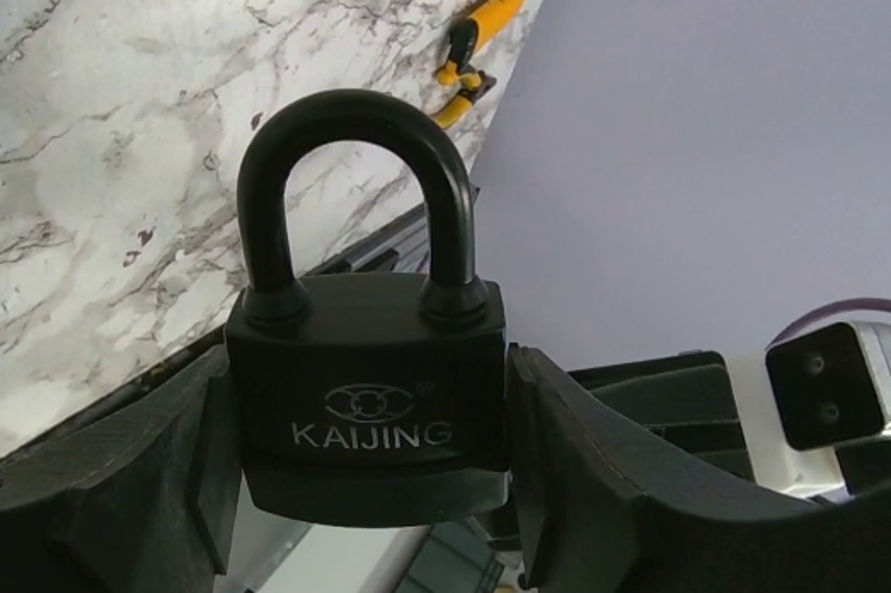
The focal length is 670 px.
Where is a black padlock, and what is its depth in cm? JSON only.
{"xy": [372, 374], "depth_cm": 12.2}
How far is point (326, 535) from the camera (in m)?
2.662
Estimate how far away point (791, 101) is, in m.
0.645
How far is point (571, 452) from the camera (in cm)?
9.8
